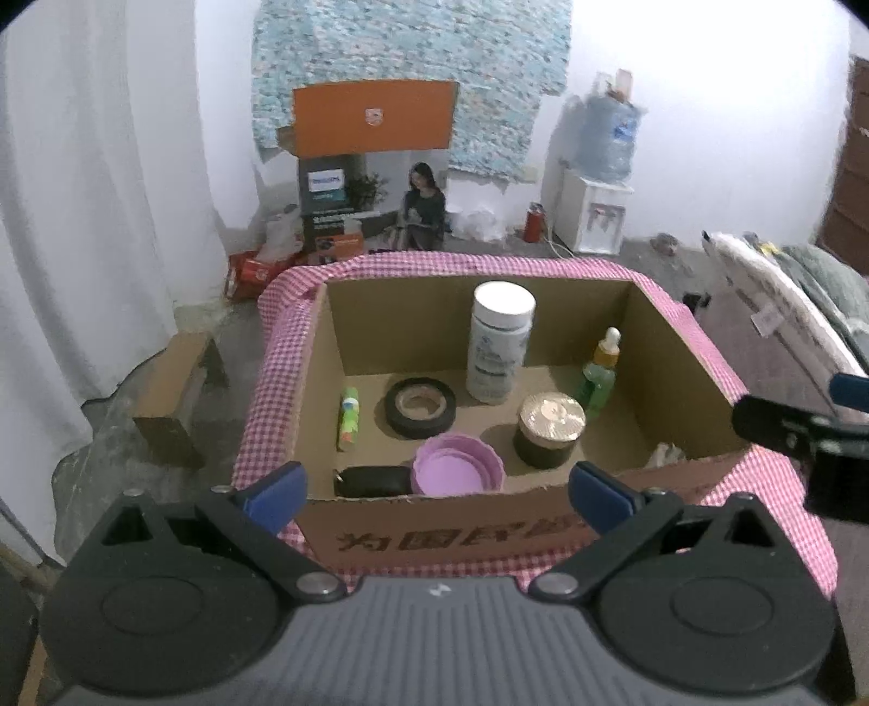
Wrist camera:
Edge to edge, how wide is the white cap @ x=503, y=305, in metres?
Around 0.053m, I'd say.
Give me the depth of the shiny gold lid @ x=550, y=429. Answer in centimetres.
Looks like 33.7cm.
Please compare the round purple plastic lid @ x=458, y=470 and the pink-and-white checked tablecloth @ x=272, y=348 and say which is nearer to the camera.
The round purple plastic lid is in front.
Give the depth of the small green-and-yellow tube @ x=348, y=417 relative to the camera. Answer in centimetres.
Maybe 36.9cm.
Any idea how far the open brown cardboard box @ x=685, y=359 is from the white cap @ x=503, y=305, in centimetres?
Around 17.3cm.
